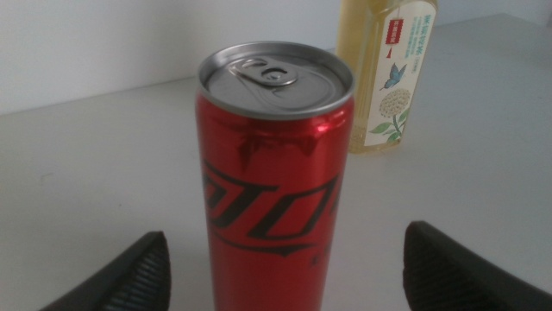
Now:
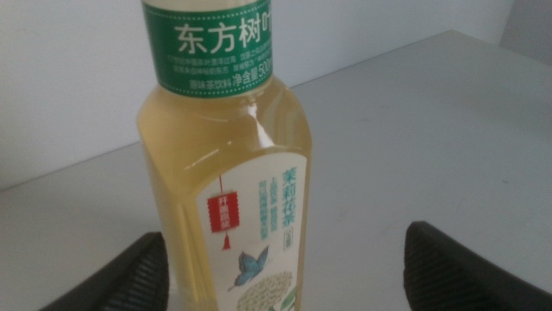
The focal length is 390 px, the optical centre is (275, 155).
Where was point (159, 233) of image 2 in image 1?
on the gripper
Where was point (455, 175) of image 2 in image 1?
[511, 96]
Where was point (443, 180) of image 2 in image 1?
[502, 98]
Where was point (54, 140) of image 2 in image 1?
[232, 43]
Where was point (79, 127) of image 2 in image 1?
[248, 37]
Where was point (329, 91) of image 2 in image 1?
hidden
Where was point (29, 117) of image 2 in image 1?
[223, 23]
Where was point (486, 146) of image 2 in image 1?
[534, 83]
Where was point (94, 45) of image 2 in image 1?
out of view
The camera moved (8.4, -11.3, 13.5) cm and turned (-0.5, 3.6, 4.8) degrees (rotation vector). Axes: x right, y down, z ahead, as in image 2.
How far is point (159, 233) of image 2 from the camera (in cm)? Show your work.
Same point in image 1: it moves with the camera, so can't triangulate
Depth ~ 11.5 cm
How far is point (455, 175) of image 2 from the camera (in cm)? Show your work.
Same point in image 1: (511, 96)
Lens distortion: small
Corrected for the turn = (511, 96) rotated by (0.5, -3.6, -4.8) degrees = (473, 77)
Shift in y = 77 - 175 = -98 px
Pixels from centre = 77 - 155 = -78 px
Depth = (focal length * move down - pixels from centre * move ahead) / shift = (390 * (-11.3) - (-78) * 13.5) / (-98) = (-4407 - (-1053)) / (-98) = -3354 / (-98) = 34.2 cm
